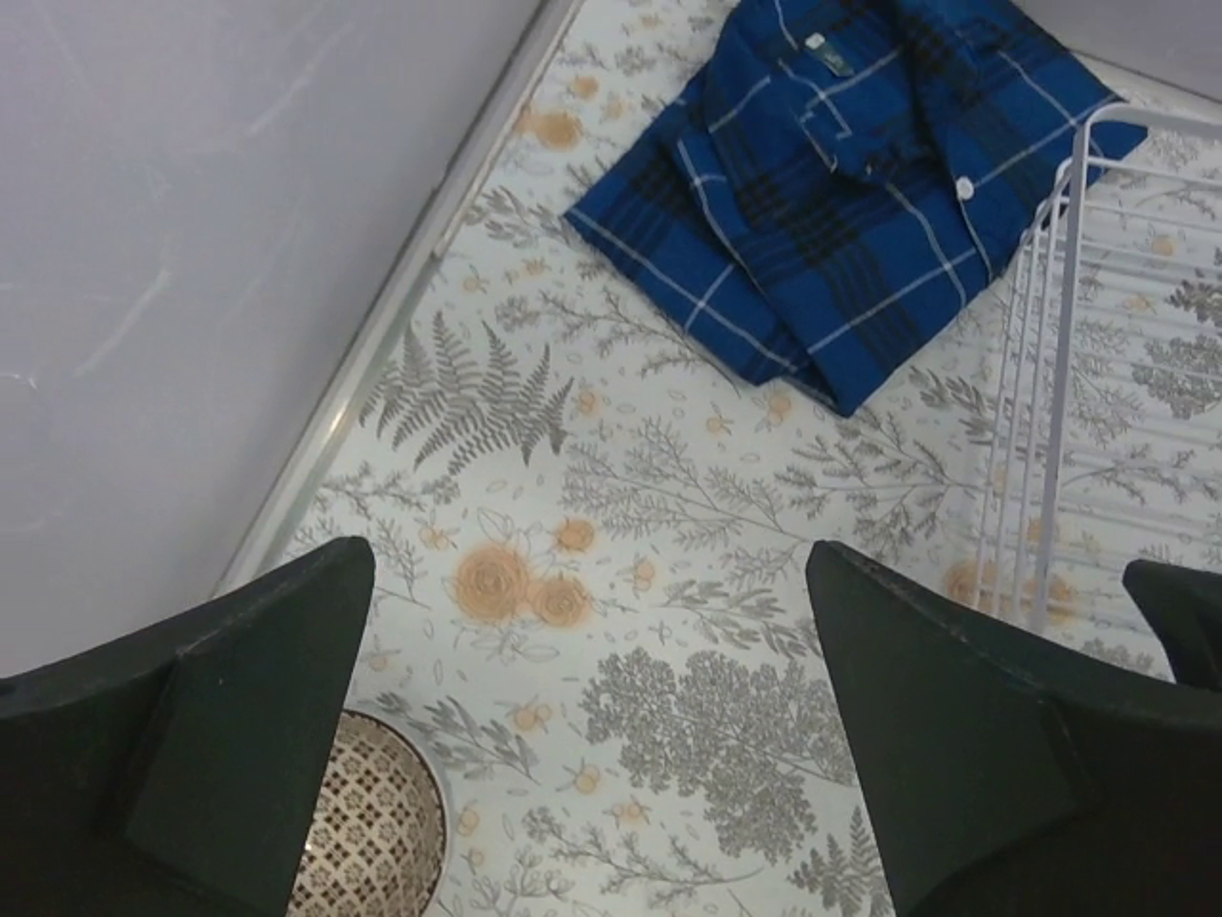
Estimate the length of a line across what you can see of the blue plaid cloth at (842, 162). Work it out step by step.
Real size: about 21.6 cm
Edges: (712, 55), (988, 282)
Size in the image = sqrt((988 - 712)^2 + (282 - 55)^2) = 357 px
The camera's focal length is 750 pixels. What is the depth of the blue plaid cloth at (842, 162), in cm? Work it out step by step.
Depth = focal length * real size / size in the image = 750 * 21.6 / 357 = 45.4 cm
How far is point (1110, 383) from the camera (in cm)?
45.7
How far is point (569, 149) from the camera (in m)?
0.498
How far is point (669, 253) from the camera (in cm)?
46.1
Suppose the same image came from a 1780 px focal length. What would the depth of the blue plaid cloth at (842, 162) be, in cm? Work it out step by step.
Depth = focal length * real size / size in the image = 1780 * 21.6 / 357 = 107.7 cm
